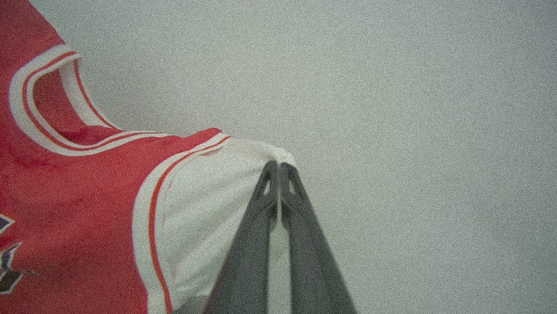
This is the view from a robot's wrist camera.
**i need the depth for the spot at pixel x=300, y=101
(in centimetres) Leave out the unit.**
34.3

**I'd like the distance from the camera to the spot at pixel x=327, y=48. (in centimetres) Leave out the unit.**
31.2

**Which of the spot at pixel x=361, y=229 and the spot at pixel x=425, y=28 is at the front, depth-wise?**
spot at pixel x=425, y=28

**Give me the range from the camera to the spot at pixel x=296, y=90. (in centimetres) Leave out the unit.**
33.9

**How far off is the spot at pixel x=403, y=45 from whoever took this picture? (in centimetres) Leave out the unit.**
29.4

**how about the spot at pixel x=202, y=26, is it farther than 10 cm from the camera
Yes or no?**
yes

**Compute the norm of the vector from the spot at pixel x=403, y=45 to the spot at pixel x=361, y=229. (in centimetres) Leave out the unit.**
30.5

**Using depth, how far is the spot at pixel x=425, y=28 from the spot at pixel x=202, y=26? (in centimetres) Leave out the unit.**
32.8

